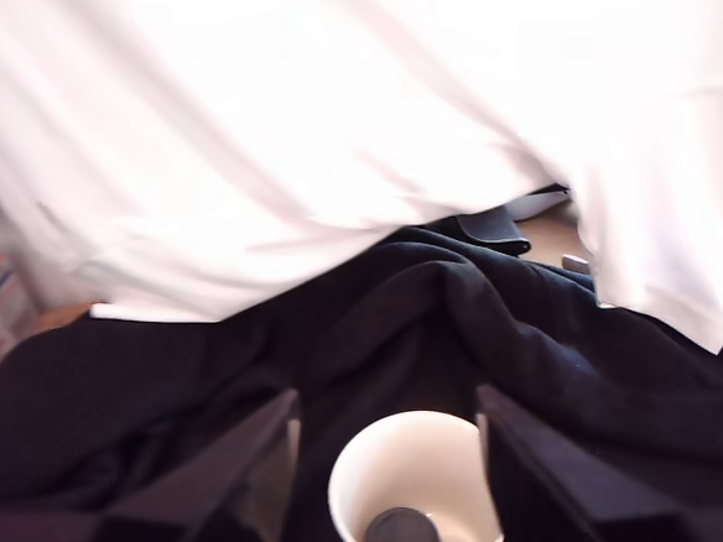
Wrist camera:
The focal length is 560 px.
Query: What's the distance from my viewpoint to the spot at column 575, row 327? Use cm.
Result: 42.8 cm.
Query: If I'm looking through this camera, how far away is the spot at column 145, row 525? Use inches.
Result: 2.6 in.
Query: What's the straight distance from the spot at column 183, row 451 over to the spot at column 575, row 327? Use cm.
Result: 29.6 cm.
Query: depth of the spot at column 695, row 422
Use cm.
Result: 35.6 cm.
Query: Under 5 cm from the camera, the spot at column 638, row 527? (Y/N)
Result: N.
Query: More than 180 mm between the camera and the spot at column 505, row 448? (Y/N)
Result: N.
